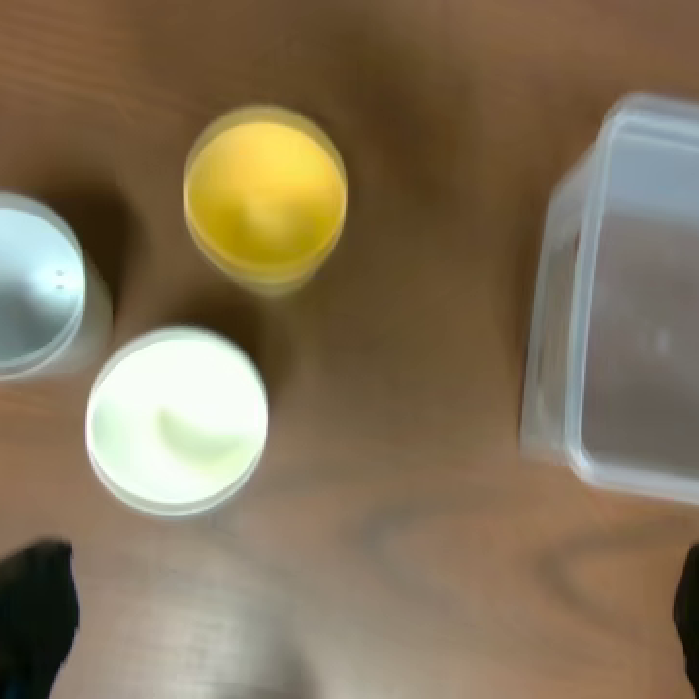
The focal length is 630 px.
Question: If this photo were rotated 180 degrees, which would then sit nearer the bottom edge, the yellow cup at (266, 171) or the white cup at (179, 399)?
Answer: the yellow cup

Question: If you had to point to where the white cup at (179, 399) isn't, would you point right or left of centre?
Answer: right

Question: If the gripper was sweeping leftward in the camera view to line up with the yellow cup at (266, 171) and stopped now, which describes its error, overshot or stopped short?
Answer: stopped short

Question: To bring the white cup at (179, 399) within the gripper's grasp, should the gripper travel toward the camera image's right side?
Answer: no

